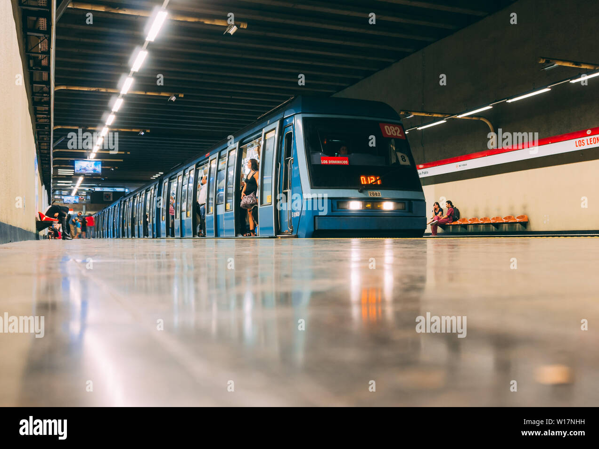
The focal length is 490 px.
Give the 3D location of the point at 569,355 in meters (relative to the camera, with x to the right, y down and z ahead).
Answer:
(0.26, 0.13, 0.47)

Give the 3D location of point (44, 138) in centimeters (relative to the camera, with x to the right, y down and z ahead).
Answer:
(-1037, -351, 2006)

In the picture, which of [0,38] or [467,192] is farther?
[467,192]

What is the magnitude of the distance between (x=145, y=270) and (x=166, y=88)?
17.8 metres

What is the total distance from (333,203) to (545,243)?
3.69 m

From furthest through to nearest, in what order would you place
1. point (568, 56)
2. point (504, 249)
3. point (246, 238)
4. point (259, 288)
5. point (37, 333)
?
1. point (568, 56)
2. point (246, 238)
3. point (504, 249)
4. point (259, 288)
5. point (37, 333)

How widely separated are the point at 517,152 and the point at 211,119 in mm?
13718

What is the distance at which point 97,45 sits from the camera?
562 inches

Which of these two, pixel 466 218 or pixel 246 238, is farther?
pixel 466 218

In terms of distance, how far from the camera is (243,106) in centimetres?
2072

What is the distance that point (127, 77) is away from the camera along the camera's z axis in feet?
53.5

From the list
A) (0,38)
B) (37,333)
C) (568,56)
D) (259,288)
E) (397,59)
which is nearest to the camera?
(37,333)

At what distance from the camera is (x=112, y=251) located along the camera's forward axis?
3.84 metres

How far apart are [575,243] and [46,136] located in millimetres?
20065

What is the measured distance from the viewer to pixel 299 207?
8047 mm

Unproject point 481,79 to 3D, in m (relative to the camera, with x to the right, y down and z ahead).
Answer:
(5.49, -4.36, 14.81)

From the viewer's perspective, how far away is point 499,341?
1.74 feet

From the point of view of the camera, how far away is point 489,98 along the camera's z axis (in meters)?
14.6

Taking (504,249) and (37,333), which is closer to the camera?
(37,333)

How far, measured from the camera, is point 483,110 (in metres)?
13.1

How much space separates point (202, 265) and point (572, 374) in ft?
5.90

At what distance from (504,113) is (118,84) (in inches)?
506

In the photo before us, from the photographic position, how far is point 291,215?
27.2 feet
